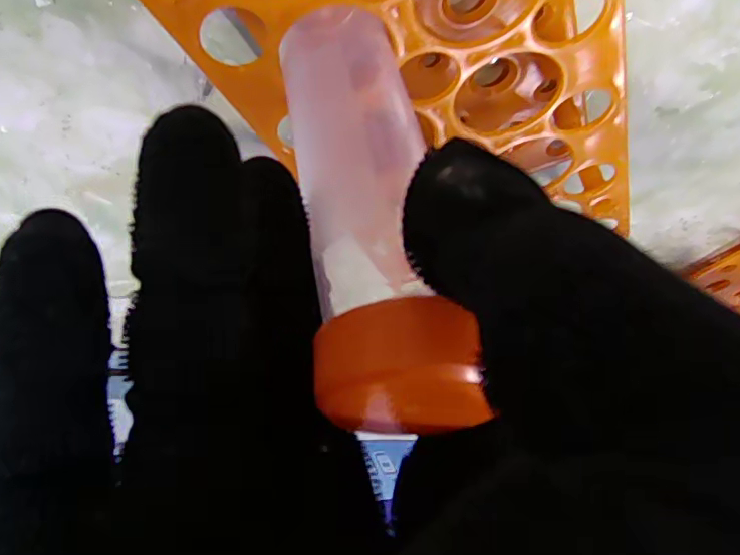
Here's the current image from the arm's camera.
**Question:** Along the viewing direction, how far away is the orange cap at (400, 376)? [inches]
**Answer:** 3.4 inches

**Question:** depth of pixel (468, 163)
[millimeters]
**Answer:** 83 millimeters

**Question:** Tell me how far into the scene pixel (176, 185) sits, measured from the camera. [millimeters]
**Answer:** 89 millimeters

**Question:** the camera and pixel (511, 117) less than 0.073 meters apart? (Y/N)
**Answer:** N

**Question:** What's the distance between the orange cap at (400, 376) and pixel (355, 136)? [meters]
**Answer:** 0.054 meters

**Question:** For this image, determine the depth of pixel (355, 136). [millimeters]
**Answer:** 115 millimeters

